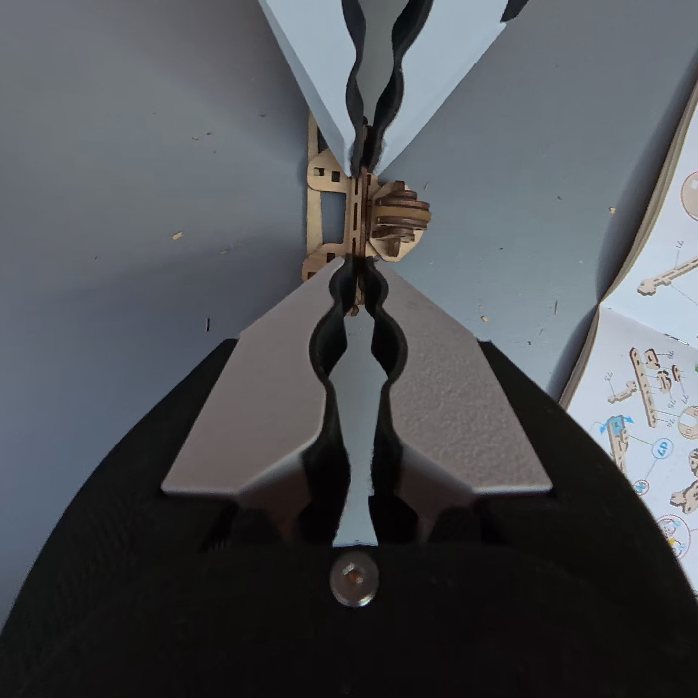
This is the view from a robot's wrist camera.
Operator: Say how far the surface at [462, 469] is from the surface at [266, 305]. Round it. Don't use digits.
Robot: Eleven centimetres
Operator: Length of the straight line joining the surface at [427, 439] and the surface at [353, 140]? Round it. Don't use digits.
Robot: Ten centimetres
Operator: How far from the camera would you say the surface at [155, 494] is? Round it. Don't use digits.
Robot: Seven centimetres
